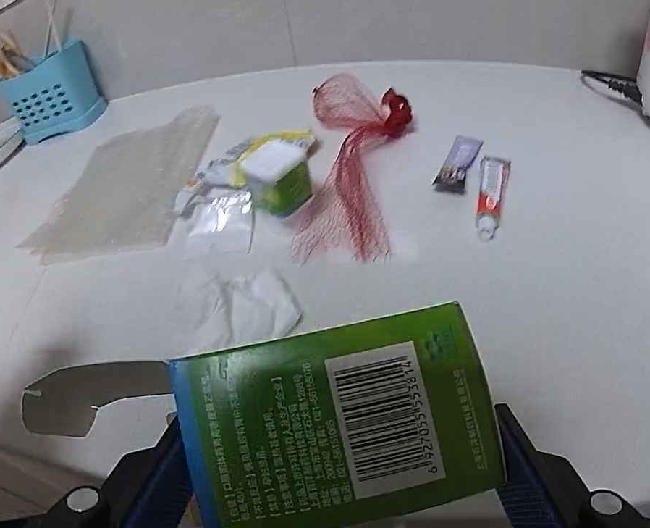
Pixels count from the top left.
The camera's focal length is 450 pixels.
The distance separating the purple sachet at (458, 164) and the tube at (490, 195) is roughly 6.2 cm.
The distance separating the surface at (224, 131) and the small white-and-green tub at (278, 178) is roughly 22.6 cm.
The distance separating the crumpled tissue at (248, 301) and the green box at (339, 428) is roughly 23.1 cm.
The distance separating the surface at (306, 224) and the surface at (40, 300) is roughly 26.4 cm.
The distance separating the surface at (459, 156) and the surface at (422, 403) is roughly 34.7 cm.
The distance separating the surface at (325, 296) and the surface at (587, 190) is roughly 25.4 cm.
